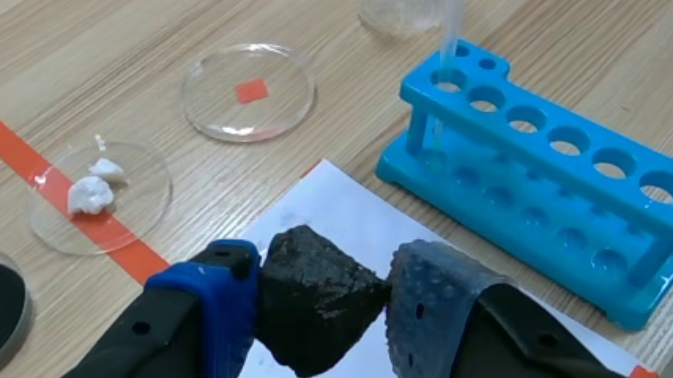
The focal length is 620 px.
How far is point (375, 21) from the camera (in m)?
0.45
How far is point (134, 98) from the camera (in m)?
0.44
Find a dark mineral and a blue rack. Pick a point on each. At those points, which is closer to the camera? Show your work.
Dark mineral: pixel (320, 300), depth ≈ 13.5 cm
Blue rack: pixel (520, 189), depth ≈ 34.6 cm
Depths: 13.5 < 34.6
Closer: dark mineral
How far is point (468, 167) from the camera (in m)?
0.36
